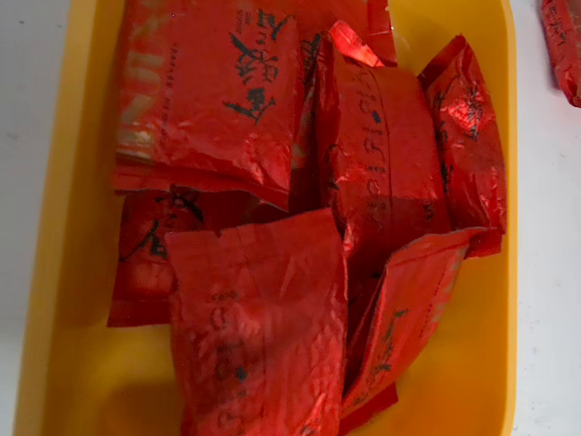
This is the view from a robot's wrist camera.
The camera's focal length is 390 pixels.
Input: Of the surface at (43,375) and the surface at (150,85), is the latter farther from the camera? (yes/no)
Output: yes
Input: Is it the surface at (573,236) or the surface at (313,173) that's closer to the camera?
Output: the surface at (313,173)
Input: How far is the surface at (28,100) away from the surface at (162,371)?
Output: 111 mm
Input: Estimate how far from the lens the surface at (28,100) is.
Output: 178 mm
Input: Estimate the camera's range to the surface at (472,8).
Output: 179 mm
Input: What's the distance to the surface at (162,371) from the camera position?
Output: 174 mm
